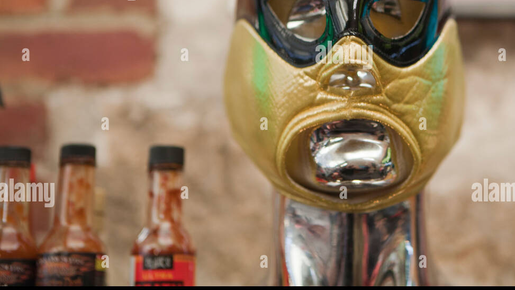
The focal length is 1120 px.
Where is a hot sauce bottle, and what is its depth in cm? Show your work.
Location: (73, 225)
Opposite edges: (69, 284), (78, 143)
Span in the image = sqrt((78 - 69)**2 + (284 - 143)**2) = 141 px
Physical span ~ 11.5 cm
Depth = focal length * physical span / span in the image = 1120 * 11.5 / 141 = 91.3 cm
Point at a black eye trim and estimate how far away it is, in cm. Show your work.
Location: (346, 10)
Opposite edges: (236, 10), (447, 10)
Span in the image = 447 - 236 = 211 px
Physical span ~ 16.5 cm
Depth = focal length * physical span / span in the image = 1120 * 16.5 / 211 = 87.6 cm
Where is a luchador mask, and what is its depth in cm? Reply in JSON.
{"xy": [345, 50], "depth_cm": 85.6}
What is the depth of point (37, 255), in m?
0.907
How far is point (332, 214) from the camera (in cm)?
91.3
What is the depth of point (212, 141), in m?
1.156
